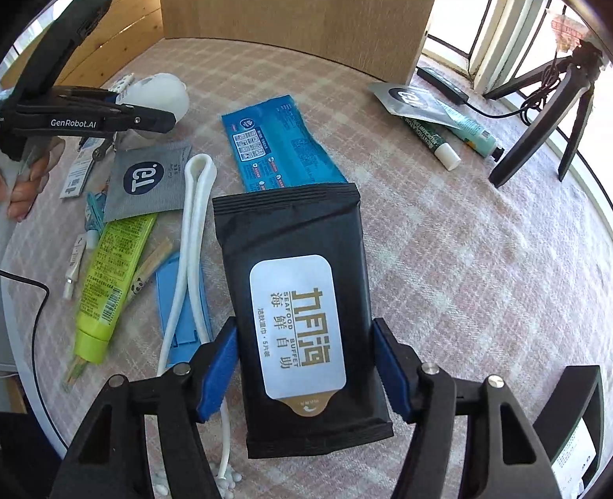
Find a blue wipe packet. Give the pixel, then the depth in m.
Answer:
(276, 148), 0.182 m

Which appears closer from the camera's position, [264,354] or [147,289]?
[264,354]

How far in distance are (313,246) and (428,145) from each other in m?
0.148

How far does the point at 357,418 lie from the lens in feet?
0.303

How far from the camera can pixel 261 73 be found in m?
0.223

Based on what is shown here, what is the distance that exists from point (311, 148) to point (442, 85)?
19.0 cm

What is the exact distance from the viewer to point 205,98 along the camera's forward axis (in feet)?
0.702

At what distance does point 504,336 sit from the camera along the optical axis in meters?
0.132

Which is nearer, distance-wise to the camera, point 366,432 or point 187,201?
point 366,432

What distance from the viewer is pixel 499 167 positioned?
0.157 meters

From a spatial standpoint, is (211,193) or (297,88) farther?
(297,88)

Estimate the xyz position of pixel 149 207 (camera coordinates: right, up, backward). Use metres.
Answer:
(-0.122, 0.033, -0.159)

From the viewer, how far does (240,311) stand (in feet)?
0.348

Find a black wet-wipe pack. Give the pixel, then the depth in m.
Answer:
(294,239), 0.113 m

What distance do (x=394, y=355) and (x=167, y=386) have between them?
0.272ft

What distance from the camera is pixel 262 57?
0.776ft

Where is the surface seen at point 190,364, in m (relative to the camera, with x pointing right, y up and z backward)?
(-0.043, -0.042, -0.074)

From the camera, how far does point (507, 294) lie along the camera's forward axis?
14.2cm

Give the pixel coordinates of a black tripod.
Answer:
[541,124]

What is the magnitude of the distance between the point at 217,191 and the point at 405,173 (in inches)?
5.77
